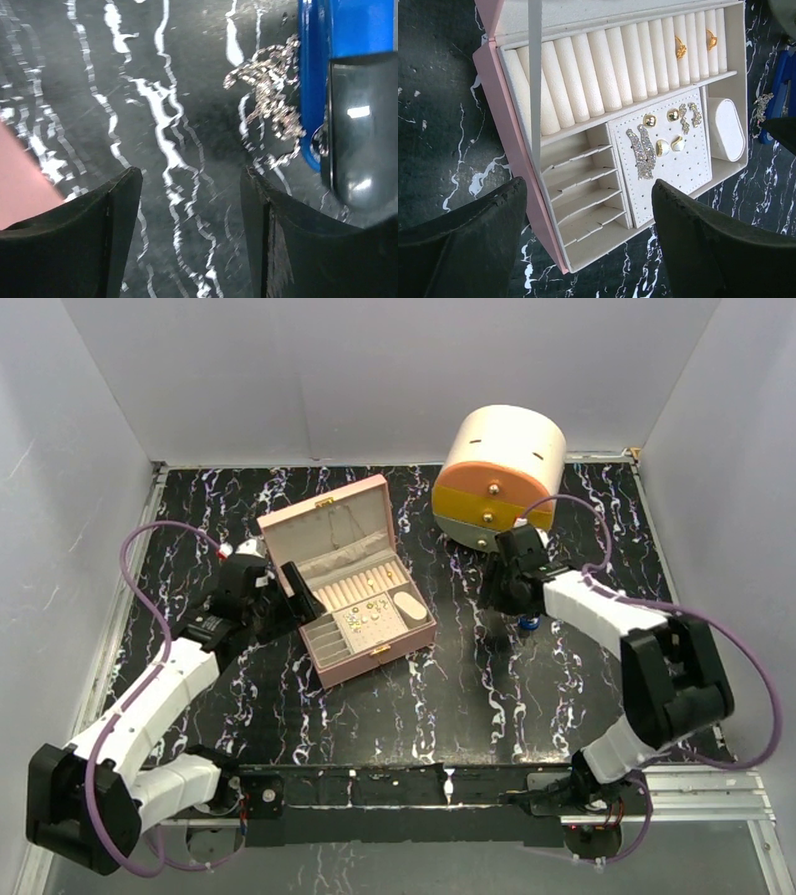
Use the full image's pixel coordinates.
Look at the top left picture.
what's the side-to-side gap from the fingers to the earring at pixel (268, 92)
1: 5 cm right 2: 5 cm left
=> 1: 5 cm right
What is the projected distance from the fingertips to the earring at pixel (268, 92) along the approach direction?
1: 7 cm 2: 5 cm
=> 2: 5 cm
